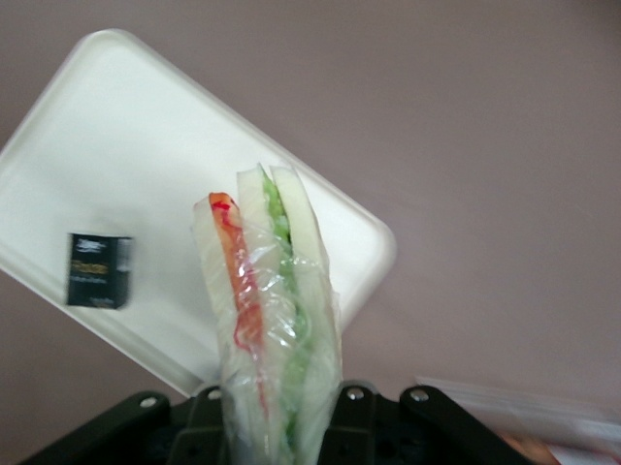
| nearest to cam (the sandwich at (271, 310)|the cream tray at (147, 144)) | The sandwich. |
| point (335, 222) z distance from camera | 0.394 m. |
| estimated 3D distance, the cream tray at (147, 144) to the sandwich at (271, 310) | 0.341 m. |
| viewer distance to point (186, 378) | 0.397 m. |
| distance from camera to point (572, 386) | 0.412 m. |
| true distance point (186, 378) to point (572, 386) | 0.425 m. |
